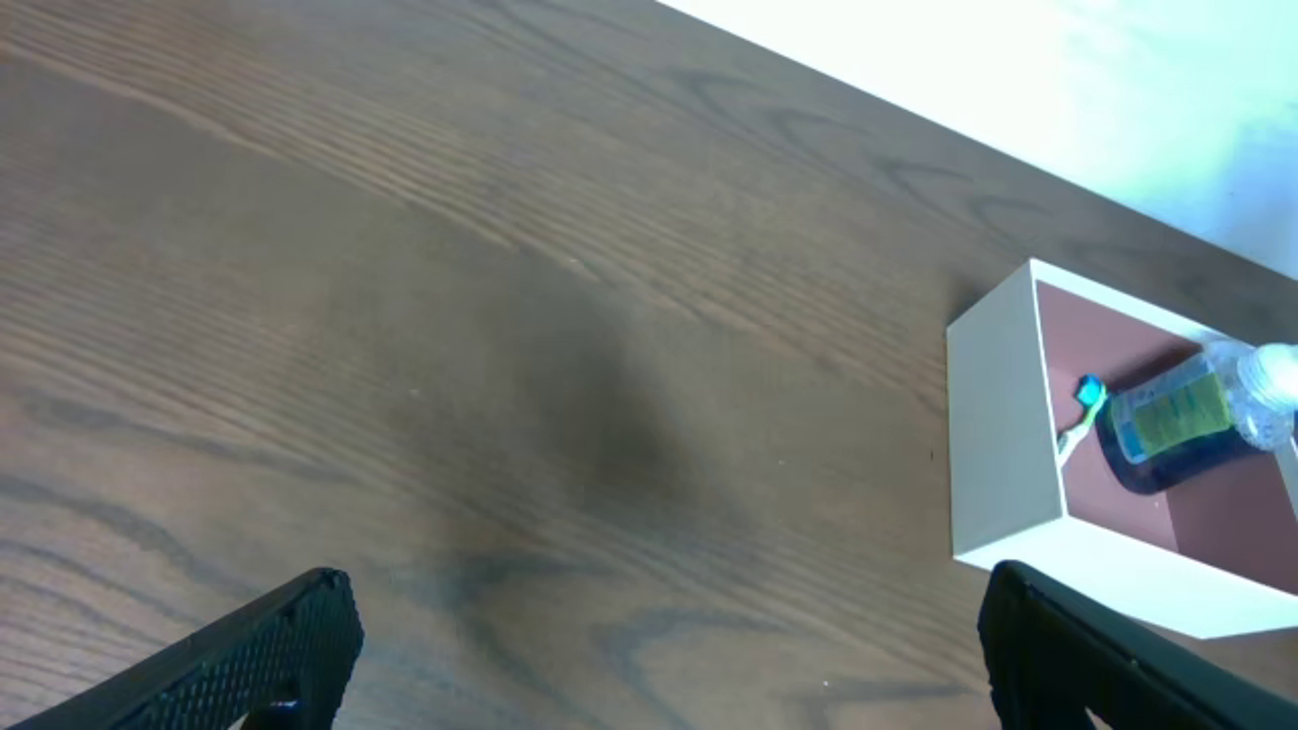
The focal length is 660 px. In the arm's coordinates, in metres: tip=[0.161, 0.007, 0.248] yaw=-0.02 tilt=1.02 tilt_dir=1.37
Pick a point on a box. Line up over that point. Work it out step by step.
Box: at (1213, 587)
Spot straight below the gripper: (493, 707)
Error right in the image ≈ 0.391 m
Error up in the image ≈ 0.067 m
Image right, in the arm's axes = (cos(yaw), sin(yaw)) = (cos(-0.02), sin(-0.02)) = (1.000, -0.020)
Image up, in the arm's axes = (-sin(yaw), cos(yaw)) = (0.020, 1.000)
Move = error right * image right + error up * image up = 0.391 * (1.000, -0.020) + 0.067 * (0.020, 1.000) = (0.392, 0.059) m
Target = tip + move = (0.161, 0.007) + (0.392, 0.059) = (0.553, 0.066) m
Distance to move = sqrt(0.392^2 + 0.059^2) = 0.396 m
Lined up before moving (within 0.02 m)? 0.396 >= 0.02, so no
